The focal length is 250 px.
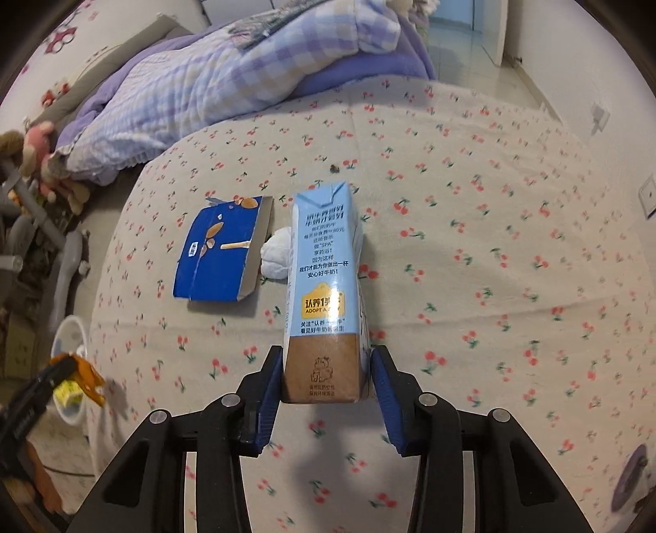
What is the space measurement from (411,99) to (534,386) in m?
0.324

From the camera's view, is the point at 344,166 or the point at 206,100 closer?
the point at 344,166

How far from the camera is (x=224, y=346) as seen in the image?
17.4 cm

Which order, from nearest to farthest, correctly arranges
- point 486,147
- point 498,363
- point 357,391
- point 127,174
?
point 357,391
point 498,363
point 486,147
point 127,174

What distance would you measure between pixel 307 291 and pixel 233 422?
64mm

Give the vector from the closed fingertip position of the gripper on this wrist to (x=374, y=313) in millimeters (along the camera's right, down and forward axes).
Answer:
(28, -21, 35)

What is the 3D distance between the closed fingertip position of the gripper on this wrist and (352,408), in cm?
4.3

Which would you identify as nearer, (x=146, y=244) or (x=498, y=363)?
(x=498, y=363)

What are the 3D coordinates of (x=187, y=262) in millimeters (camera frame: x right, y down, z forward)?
(-118, -22, 186)

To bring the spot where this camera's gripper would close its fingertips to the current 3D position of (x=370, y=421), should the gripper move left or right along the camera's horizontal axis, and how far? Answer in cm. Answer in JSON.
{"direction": "right", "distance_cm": 2.4}

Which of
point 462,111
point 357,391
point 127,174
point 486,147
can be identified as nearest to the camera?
point 357,391

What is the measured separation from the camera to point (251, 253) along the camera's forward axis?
0.586 feet

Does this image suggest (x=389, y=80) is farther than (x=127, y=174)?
No

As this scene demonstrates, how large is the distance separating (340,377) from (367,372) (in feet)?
0.057

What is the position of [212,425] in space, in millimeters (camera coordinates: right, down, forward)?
(-35, 41, 62)

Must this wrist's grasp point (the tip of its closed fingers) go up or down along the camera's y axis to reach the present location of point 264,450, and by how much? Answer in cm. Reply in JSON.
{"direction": "down", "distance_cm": 7.3}

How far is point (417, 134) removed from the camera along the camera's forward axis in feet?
0.721

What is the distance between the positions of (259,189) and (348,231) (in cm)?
14.5

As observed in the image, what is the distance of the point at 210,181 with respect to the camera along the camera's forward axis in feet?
0.812

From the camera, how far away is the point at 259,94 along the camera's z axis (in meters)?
0.257

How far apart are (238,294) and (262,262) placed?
0.100 ft

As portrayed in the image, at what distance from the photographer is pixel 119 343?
196 mm

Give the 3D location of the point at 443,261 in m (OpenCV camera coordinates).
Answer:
(0.082, -0.020, 0.169)

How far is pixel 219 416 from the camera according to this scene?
0.066m

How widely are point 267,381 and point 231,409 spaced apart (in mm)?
19

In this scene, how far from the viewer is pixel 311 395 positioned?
0.308 feet

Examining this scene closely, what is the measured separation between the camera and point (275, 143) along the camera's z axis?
0.814ft
